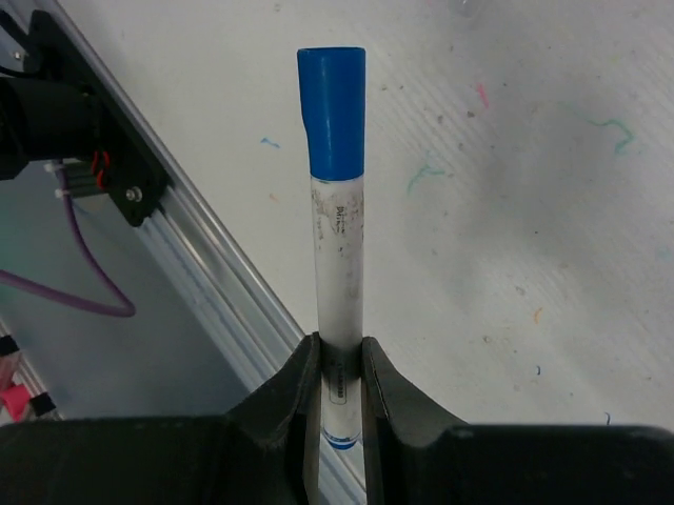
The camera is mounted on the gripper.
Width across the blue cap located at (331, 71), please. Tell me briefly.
The width across the blue cap located at (331, 71) works out to 0.6 inches.
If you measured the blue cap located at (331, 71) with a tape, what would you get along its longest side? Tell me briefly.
A ruler laid along the blue cap located at (331, 71) would read about 1.2 inches.
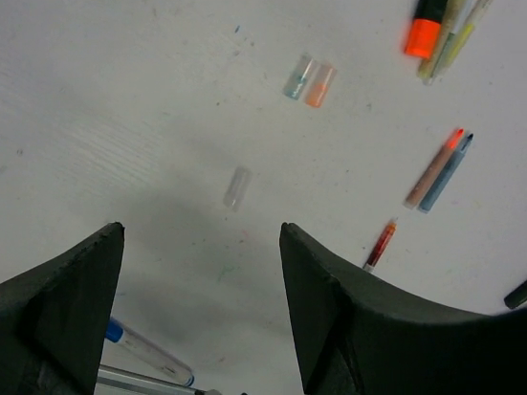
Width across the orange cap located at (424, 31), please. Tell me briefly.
The width across the orange cap located at (424, 31) works out to 1.0 inches.
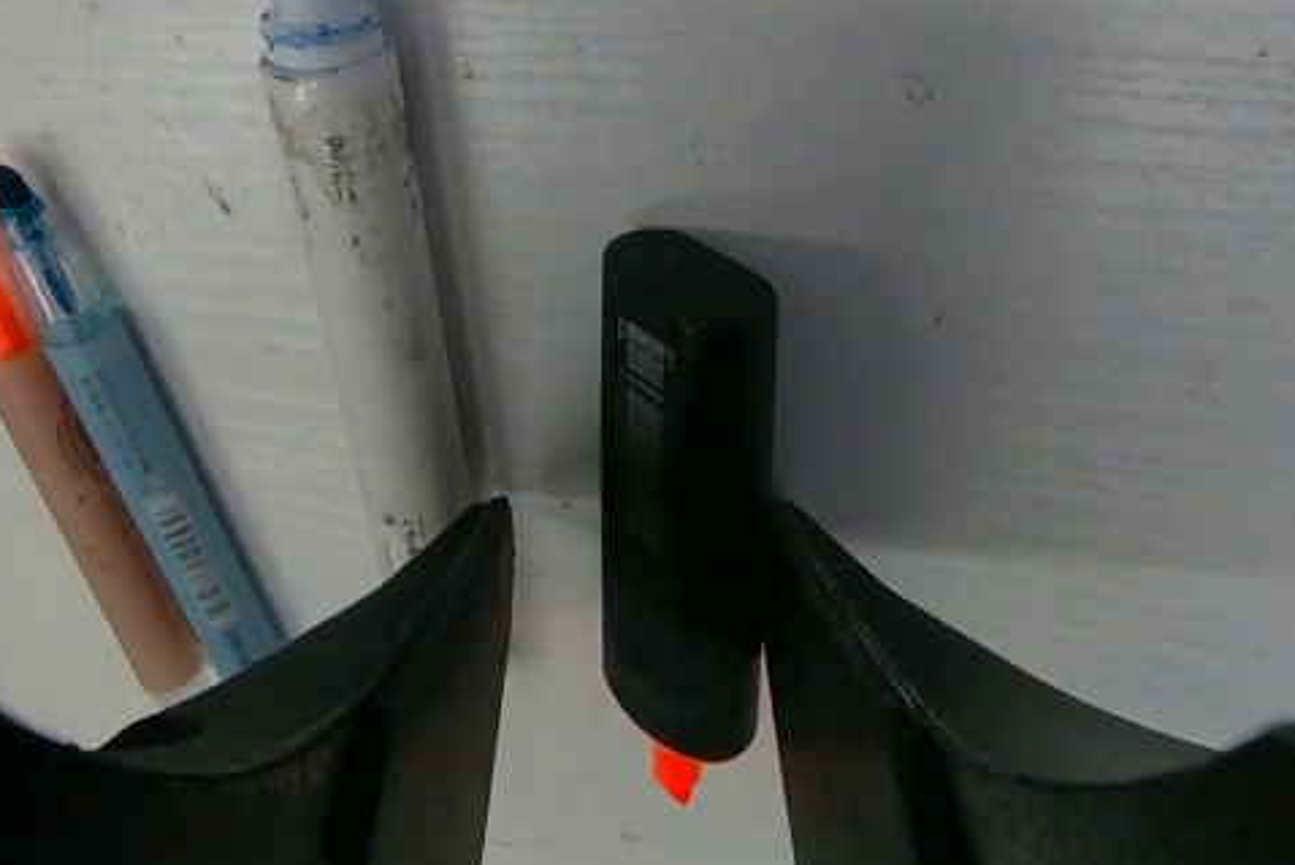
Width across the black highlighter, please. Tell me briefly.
The width across the black highlighter works out to 0.8 inches.
